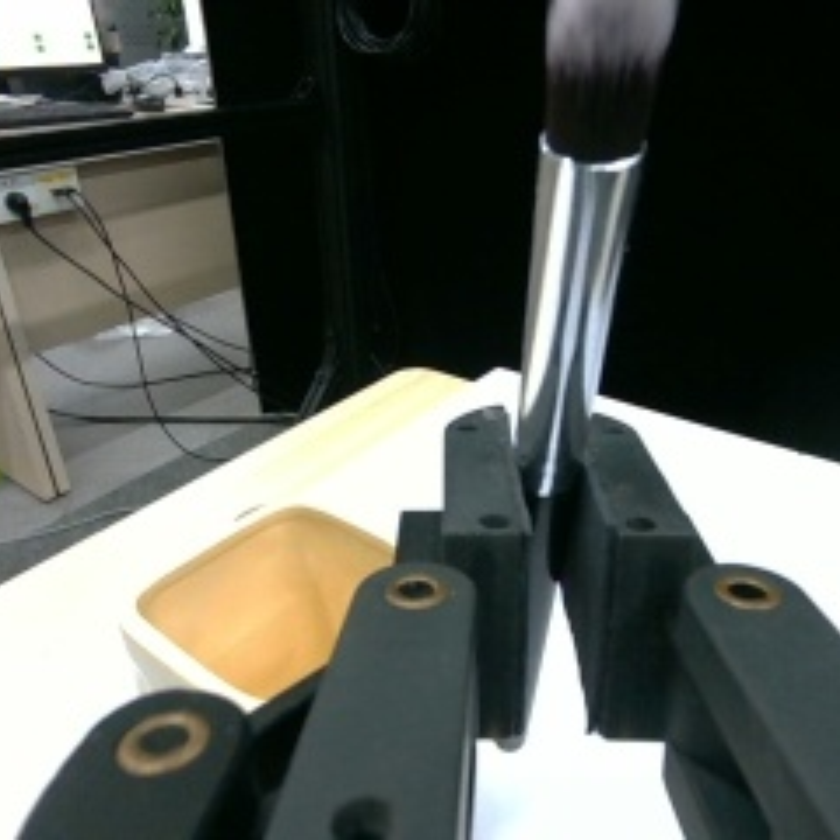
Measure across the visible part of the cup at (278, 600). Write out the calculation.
Actual size ≈ 8.7 cm
Endpoints: (140, 686), (379, 539)
Apparent size = √((379 - 140)² + (686 - 539)²) = 281 px
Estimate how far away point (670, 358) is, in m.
1.163
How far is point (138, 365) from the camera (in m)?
2.199
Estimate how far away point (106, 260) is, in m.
1.560
